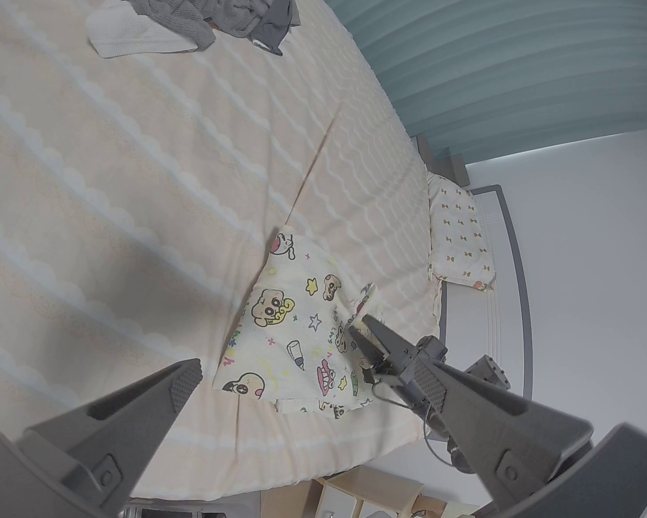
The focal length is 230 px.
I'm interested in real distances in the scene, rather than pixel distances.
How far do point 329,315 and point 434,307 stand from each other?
2.930ft

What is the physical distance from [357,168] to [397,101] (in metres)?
1.127

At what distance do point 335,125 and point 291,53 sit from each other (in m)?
0.193

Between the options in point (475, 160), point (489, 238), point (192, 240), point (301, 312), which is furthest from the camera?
point (475, 160)

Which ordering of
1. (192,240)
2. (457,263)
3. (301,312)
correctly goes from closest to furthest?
(192,240) → (301,312) → (457,263)

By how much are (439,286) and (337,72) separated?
103.5 centimetres

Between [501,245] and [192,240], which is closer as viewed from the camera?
[192,240]

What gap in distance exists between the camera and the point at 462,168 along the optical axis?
145.3 cm

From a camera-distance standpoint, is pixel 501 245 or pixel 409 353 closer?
pixel 409 353

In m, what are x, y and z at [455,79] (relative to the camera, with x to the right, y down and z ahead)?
(0.803, -1.041, 1.016)

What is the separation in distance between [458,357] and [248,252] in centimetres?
115.1

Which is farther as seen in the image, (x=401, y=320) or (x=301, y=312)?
(x=401, y=320)

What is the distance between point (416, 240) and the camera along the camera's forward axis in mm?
852

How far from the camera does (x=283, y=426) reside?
26.6 cm

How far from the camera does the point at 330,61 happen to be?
0.528 m

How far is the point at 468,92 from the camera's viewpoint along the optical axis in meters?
1.058

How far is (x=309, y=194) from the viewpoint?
0.364 m

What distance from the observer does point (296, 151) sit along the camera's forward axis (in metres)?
0.355

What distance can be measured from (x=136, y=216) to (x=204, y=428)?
22.2 cm

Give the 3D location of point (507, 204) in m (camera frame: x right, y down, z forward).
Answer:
(1.171, -0.331, 1.199)

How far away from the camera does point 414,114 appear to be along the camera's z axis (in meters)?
1.295

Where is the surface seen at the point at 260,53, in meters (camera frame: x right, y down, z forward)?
(-0.108, -0.373, 0.313)

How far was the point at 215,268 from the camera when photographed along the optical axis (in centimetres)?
22.6
